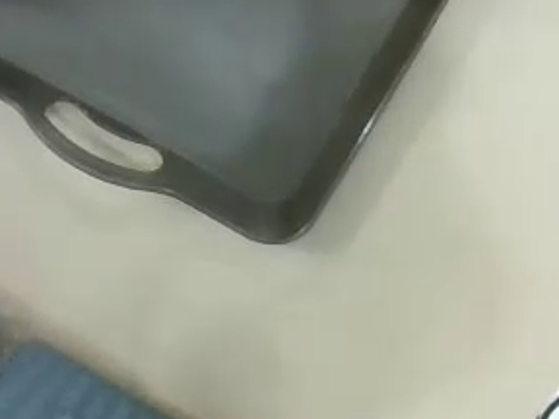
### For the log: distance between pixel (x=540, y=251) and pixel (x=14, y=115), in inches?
~14.5 inches

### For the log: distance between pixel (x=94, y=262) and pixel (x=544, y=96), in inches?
~12.8 inches

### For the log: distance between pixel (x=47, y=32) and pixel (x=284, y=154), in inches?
~7.0 inches

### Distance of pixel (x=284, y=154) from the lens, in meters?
0.450 meters or so.

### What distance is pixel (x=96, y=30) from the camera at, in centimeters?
About 44.2 centimeters.

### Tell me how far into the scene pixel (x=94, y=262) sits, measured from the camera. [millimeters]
Maybe 481 millimeters.

